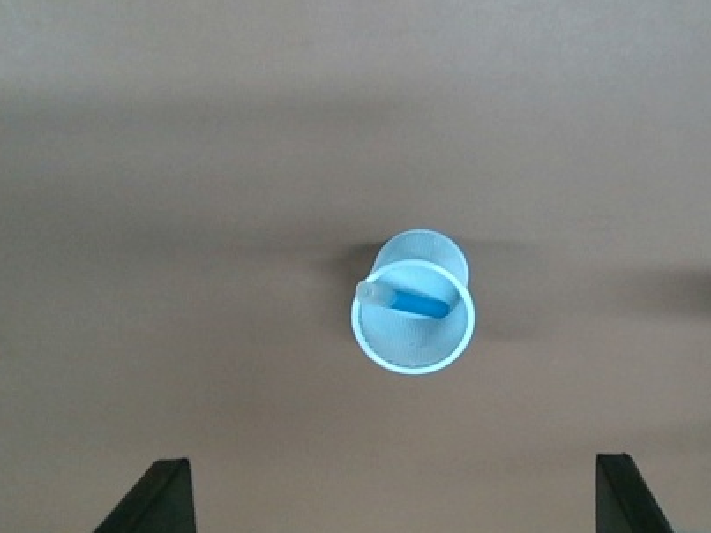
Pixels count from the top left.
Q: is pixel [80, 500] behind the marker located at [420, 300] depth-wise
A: Yes
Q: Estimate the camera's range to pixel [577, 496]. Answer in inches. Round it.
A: 25 inches
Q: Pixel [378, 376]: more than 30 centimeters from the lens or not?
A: Yes
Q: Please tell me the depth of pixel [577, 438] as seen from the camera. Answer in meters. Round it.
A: 0.62 meters
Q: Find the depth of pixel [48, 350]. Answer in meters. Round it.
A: 0.66 meters
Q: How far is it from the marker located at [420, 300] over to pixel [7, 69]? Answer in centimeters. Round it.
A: 39 centimeters
